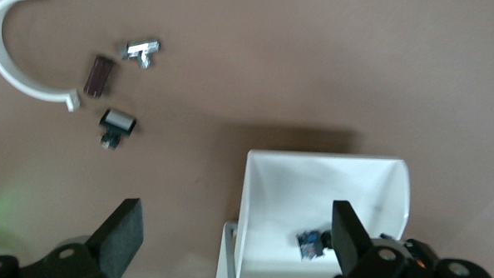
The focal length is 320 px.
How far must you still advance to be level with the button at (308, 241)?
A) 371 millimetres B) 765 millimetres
A)
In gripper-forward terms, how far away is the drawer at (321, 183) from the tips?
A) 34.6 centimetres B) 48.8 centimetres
A)
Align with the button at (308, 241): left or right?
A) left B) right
B)
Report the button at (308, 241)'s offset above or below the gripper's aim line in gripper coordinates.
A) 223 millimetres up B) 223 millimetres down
B)
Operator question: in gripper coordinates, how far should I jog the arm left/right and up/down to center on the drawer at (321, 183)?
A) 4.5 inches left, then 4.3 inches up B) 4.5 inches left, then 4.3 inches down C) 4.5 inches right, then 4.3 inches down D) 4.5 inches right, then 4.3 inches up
C)
